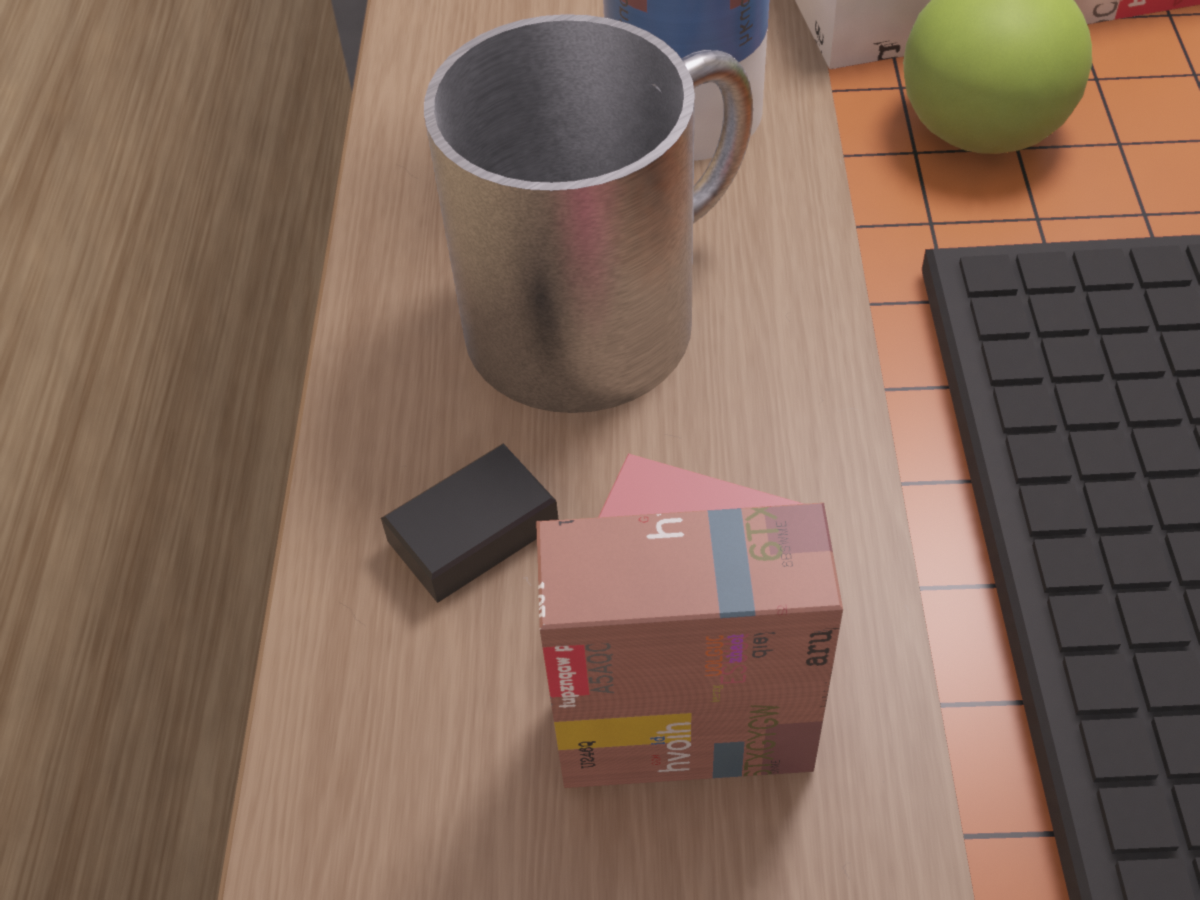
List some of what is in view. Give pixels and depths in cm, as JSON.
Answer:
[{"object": "mug", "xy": [586, 249], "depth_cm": 40.6}, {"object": "box", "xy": [688, 642], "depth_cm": 32.4}]

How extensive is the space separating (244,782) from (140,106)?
0.717 meters

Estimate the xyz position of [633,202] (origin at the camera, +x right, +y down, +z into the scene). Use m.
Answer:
(0.009, -0.070, 0.398)

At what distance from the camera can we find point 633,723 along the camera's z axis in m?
0.355

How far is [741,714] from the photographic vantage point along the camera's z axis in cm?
35.4

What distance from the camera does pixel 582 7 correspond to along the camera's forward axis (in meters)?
0.597

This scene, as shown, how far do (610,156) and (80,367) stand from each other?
51.5 cm

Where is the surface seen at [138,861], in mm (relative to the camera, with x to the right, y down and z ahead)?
(-309, 275, 946)

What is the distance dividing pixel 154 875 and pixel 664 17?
737mm

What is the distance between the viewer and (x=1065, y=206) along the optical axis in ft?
1.678

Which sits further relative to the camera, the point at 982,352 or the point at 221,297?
the point at 221,297

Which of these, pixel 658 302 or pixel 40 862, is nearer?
pixel 658 302

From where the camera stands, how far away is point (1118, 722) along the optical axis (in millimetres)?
371

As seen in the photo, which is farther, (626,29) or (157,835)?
(157,835)

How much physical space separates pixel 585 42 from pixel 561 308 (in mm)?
85

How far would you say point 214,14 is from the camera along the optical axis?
1.163m

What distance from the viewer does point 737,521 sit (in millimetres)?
330

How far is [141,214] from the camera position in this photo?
3.223ft
